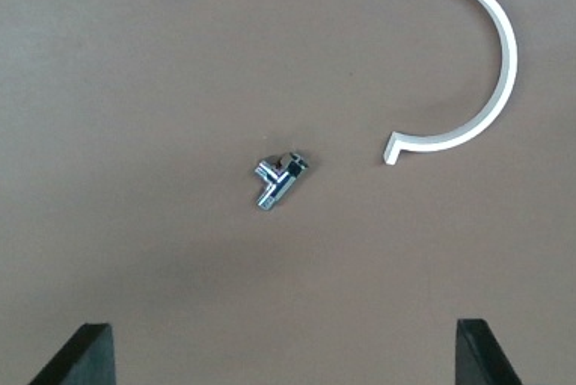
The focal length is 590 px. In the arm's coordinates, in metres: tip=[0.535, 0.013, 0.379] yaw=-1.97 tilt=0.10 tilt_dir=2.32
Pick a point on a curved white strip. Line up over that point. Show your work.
Curved white strip: at (468, 130)
Going straight down, the gripper lands at: (329, 107)
Gap right in the image ≈ 0.125 m
Gap up in the image ≈ -0.020 m
Image right, in the arm's axes = (cos(yaw), sin(yaw)) = (cos(-1.97), sin(-1.97)) = (-0.389, -0.921)
Image up, in the arm's axes = (-sin(yaw), cos(yaw)) = (0.921, -0.389)
Move = gap right × image right + gap up × image up = 0.125 × (-0.389, -0.921) + (-0.020) × (0.921, -0.389) = (-0.067, -0.107) m
Target = tip + move = (0.535, 0.013) + (-0.067, -0.107) = (0.468, -0.094) m
Distance to move = √((-0.067)² + (-0.107)²) = 0.126 m
Lined up already (within 0.02 m)? 0.126 ≥ 0.02, so no
